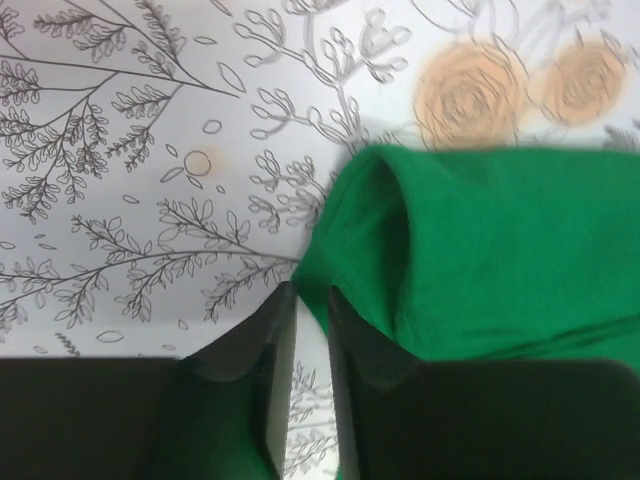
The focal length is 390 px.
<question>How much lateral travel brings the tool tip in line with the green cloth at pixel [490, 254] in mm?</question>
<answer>Roughly 59 millimetres right for the green cloth at pixel [490, 254].</answer>
